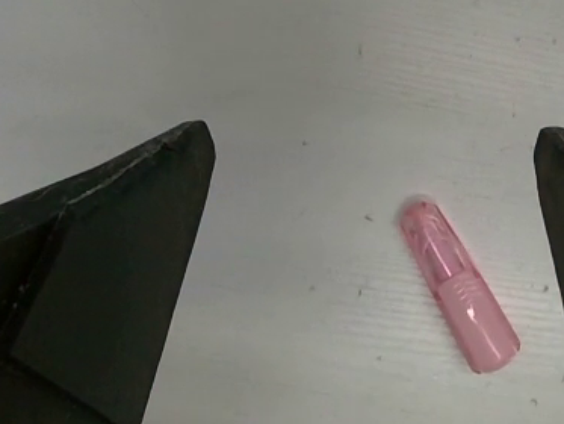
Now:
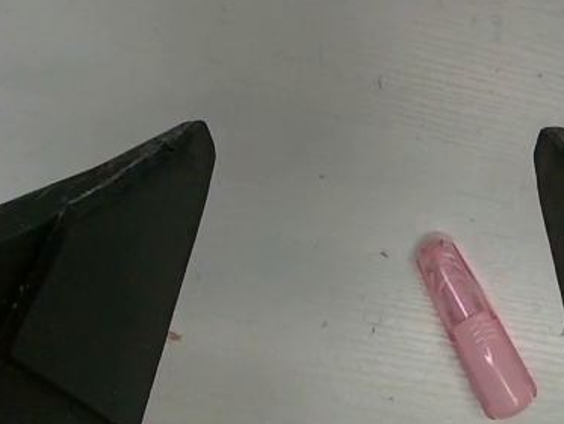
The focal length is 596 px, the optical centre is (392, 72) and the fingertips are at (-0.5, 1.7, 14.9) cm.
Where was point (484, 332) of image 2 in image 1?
[468, 290]
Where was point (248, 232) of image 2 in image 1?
[237, 203]
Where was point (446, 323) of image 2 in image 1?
[431, 283]
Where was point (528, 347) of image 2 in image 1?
[511, 304]
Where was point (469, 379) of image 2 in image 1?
[455, 336]
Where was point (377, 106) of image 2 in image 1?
[358, 74]
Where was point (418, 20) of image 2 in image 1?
out of view
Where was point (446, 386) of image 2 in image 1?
[433, 344]
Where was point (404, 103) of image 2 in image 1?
[385, 70]
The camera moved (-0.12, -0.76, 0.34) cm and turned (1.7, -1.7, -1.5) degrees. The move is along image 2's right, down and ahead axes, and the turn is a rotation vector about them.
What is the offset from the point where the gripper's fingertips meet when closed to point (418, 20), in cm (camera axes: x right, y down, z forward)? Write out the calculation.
In image 1: out of view, so can't triangulate
Depth ≈ 29.2 cm
Right of the camera = (x - centre x) * depth / focal length = (418 - 392) * 29.2 / 596 = 1.3 cm
Down from the camera = (y - centre y) * depth / focal length = (20 - 72) * 29.2 / 596 = -2.5 cm
Offset = (right, down, depth) - fingertips = (1.3, -2.5, 29.2) - (-0.5, 1.7, 14.9) = (1.8, -4.2, 14.3) cm
Between the fingers? no
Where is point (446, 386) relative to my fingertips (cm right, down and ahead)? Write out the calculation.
In image 1: (433, 344)
Lens distortion: small, but the point shifts too little to triangulate reliably
Depth ≈ 27.9 cm
Right of the camera ≈ 2.6 cm
Down from the camera ≈ 14.9 cm
Offset = (right, down, depth) - fingertips = (2.6, 14.9, 27.9) - (-0.5, 1.7, 14.9) = (3.1, 13.2, 13.0) cm
Between the fingers? no
